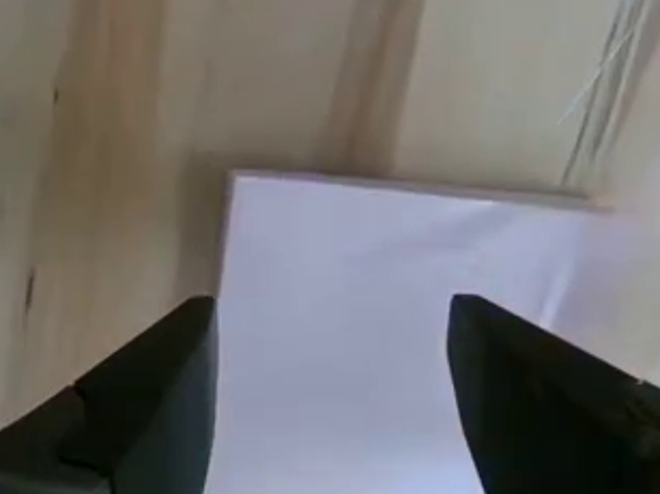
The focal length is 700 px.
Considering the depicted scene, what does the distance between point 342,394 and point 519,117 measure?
0.216ft

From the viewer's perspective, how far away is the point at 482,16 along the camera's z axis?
12.5cm

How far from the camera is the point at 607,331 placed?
159 millimetres

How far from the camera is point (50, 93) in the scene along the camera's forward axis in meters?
0.112

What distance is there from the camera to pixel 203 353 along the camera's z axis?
89mm

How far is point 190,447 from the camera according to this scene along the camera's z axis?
0.083m

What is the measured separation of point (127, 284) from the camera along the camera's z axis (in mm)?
128

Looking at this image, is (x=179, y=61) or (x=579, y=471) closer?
(x=579, y=471)

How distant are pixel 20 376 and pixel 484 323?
8.8cm

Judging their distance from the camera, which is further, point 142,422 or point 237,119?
point 237,119

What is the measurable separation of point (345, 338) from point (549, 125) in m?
0.058

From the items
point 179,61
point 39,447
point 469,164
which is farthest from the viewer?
point 469,164

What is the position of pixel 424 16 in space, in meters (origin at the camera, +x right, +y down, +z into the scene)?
(0.017, -0.041, 0.122)

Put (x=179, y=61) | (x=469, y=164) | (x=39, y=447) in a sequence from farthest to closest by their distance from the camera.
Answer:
1. (x=469, y=164)
2. (x=179, y=61)
3. (x=39, y=447)

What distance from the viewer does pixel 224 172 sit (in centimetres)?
12.4

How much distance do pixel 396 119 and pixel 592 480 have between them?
0.075 metres

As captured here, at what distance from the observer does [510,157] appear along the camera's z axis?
137 mm

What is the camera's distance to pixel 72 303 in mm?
127

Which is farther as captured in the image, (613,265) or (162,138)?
(613,265)

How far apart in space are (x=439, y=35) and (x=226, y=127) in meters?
0.042

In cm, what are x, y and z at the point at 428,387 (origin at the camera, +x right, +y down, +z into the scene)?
(2.1, 3.0, 15.2)

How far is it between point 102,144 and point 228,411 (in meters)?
0.059

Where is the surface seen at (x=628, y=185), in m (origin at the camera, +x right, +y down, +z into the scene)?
(0.061, -0.013, 0.146)
